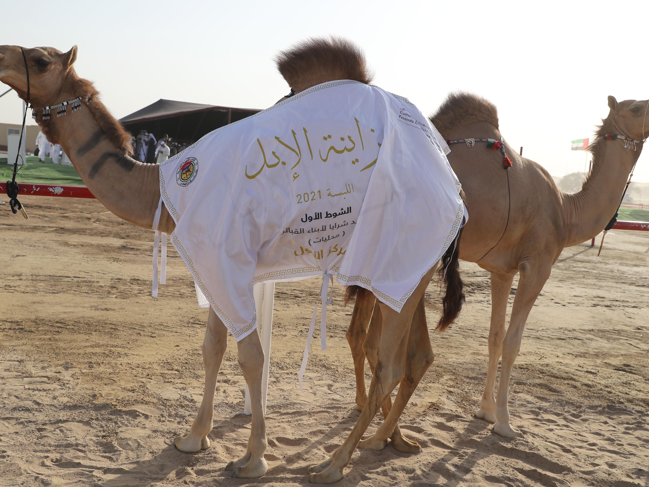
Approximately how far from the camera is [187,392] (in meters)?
4.25

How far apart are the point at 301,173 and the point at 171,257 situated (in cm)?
832

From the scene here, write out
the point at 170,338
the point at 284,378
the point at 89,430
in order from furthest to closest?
the point at 170,338, the point at 284,378, the point at 89,430

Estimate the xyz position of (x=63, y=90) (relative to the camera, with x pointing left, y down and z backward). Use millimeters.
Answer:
(1523, -894, -3032)

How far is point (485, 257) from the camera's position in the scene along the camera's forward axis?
13.7 feet

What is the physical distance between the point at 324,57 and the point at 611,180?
2.67 m

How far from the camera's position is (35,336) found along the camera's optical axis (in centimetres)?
525

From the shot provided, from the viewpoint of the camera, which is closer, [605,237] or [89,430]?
[89,430]

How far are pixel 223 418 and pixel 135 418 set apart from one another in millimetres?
625

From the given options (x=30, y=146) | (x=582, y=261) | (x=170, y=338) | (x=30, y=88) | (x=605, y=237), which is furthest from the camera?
(x=30, y=146)

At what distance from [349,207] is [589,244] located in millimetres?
16736

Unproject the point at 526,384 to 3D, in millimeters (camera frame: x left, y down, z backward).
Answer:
(-1945, 1359, -5173)

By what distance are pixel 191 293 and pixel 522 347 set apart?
4625 mm

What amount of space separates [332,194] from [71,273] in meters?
6.70

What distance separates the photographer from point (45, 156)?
79.8 ft

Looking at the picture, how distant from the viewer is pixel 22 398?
12.5 ft

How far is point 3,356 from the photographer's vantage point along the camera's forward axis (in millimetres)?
4603

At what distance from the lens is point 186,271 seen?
30.4 feet

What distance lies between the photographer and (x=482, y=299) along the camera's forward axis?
30.4 feet

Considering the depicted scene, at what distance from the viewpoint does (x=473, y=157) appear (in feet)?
12.9

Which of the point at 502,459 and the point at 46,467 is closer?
the point at 46,467

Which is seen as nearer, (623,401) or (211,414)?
(211,414)

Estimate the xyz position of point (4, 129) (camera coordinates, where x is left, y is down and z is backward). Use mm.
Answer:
(23705, -8447, -38407)
